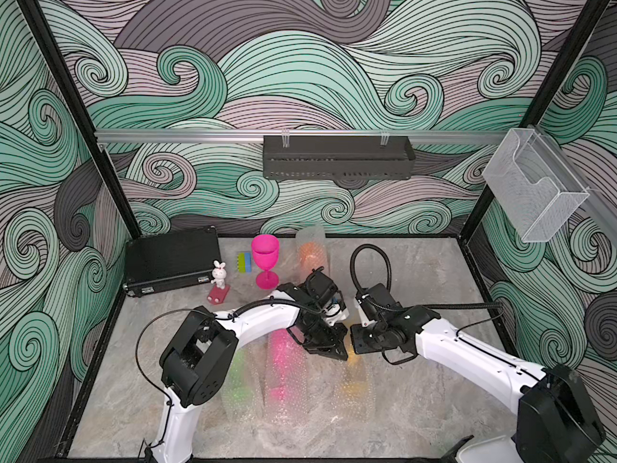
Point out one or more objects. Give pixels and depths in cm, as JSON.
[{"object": "green blue small block", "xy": [243, 261], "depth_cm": 114.5}, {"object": "black case box", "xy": [189, 256], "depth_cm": 117.7}]
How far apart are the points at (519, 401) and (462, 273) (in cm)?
77.5
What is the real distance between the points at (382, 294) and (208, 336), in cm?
34.3
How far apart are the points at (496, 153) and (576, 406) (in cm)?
73.7
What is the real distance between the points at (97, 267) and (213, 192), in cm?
42.4
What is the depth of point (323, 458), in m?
0.784
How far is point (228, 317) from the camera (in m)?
0.554
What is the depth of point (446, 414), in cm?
84.6
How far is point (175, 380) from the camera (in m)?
0.527
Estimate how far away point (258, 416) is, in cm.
83.2
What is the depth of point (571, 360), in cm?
82.3
